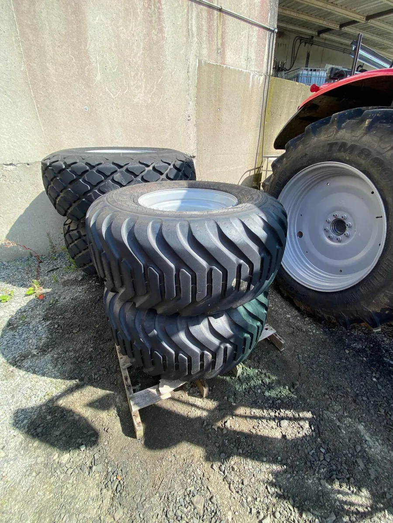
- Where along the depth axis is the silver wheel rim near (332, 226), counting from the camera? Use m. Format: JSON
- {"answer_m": 2.678}
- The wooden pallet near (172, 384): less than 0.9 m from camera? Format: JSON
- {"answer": false}
